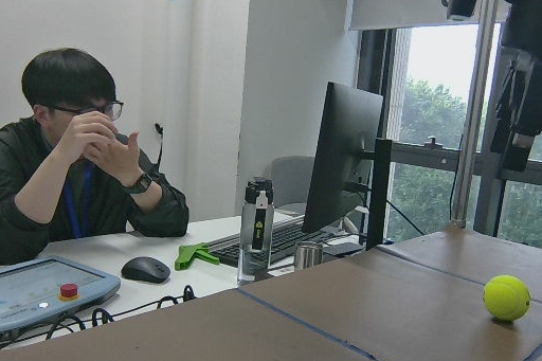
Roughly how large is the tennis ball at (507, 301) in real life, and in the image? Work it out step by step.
Real span ≈ 6.6 cm
Edges: (507, 275), (507, 320)
Apparent span = 320 − 275 = 45 px
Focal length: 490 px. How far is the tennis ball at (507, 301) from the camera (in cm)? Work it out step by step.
Distance = focal length × real span / apparent span = 490 × 6.6 / 45 = 71.9 cm
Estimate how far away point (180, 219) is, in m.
1.377
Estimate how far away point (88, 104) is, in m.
1.118
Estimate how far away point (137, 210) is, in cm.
133.3
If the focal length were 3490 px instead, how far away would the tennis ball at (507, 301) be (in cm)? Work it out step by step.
Distance = focal length × real span / apparent span = 3490 × 6.6 / 45 = 511.9 cm
